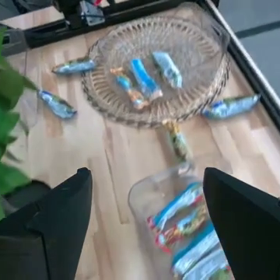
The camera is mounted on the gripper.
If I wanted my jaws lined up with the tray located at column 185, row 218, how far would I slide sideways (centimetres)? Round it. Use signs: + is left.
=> -9
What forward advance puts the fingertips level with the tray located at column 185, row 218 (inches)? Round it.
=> 11
